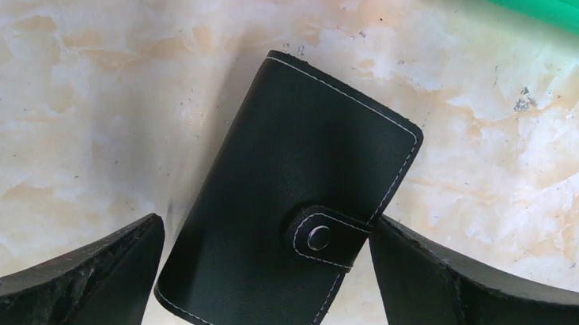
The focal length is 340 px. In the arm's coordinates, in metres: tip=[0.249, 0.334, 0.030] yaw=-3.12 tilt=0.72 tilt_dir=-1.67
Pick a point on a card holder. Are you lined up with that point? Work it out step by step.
Card holder: at (287, 202)
Where the gripper would land if lowered straight down: (265, 220)
Gap right in the picture ≈ 0.005 m
Gap up in the picture ≈ 0.013 m
Picture right, in the arm's axes = (cos(yaw), sin(yaw)) = (cos(-3.12), sin(-3.12)) = (-1.000, -0.022)
Picture up, in the arm's axes = (-sin(yaw), cos(yaw)) = (0.022, -1.000)
Move = gap right × picture right + gap up × picture up = 0.005 × (-1.000, -0.022) + 0.013 × (0.022, -1.000) = (-0.005, -0.013) m
New position = tip + move = (0.249, 0.334) + (-0.005, -0.013) = (0.244, 0.321) m
Distance to move = √((-0.005)² + (-0.013)²) = 0.014 m
Lined up (within 0.02 m)? 0.014 < 0.02, so yes
